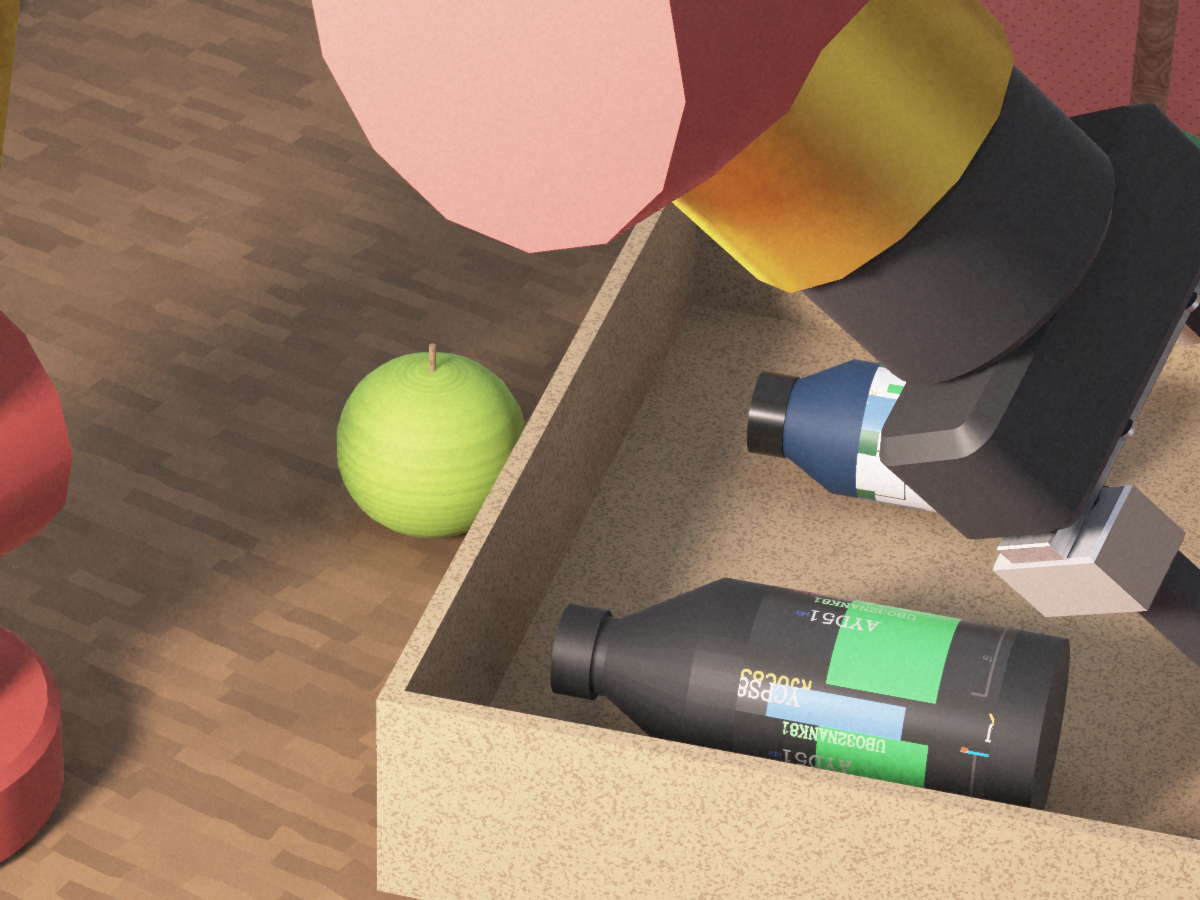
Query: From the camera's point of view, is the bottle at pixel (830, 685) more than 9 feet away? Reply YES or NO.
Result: NO
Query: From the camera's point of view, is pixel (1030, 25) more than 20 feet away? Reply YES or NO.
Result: NO
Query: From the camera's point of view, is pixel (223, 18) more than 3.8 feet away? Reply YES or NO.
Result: YES
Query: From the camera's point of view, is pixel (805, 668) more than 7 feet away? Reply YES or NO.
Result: NO
